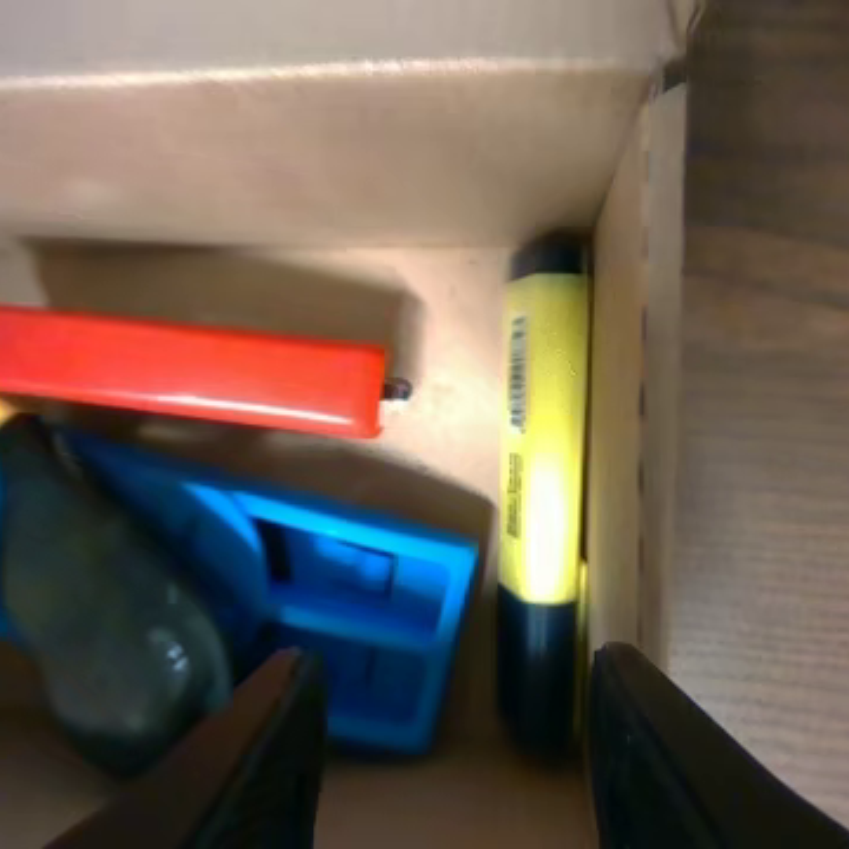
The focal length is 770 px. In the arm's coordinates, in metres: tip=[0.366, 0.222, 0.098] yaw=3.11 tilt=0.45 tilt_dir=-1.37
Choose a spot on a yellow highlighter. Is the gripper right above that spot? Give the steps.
Yellow highlighter: pixel (541, 581)
Where the gripper would land: (496, 568)
Gap right in the image ≈ 0.011 m
Gap up in the image ≈ -0.002 m
Image right, in the arm's axes = (cos(yaw), sin(yaw)) = (cos(3.11), sin(3.11)) = (-1.000, 0.032)
Image up, in the arm's axes = (-sin(yaw), cos(yaw)) = (-0.032, -1.000)
Move = gap right × image right + gap up × image up = 0.011 × (-1.000, 0.032) + (-0.002) × (-0.032, -1.000) = (-0.011, 0.002) m
Goal = tip + move = (0.366, 0.222) + (-0.011, 0.002) = (0.355, 0.224) m
Length of the move = √((-0.011)² + 0.002²) = 0.011 m
Lined up (within 0.02 m)? 0.011 < 0.02, so yes
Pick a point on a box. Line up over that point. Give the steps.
Box: pixel (284, 166)
Where the gripper would land: (496, 568)
Gap right in the image ≈ -0.038 m
Gap up in the image ≈ 0.083 m
Image right, in the arm's axes = (cos(yaw), sin(yaw)) = (cos(3.11), sin(3.11)) = (-1.000, 0.032)
Image up, in the arm's axes = (-sin(yaw), cos(yaw)) = (-0.032, -1.000)
Move = gap right × image right + gap up × image up = -0.038 × (-1.000, 0.032) + 0.083 × (-0.032, -1.000) = (0.035, -0.084) m
Goal = tip + move = (0.366, 0.222) + (0.035, -0.084) = (0.401, 0.138) m
Length of the move = √(0.035² + (-0.084)²) = 0.091 m
Lined up before the move (within 0.02 m)? 0.091 ≥ 0.02, so no
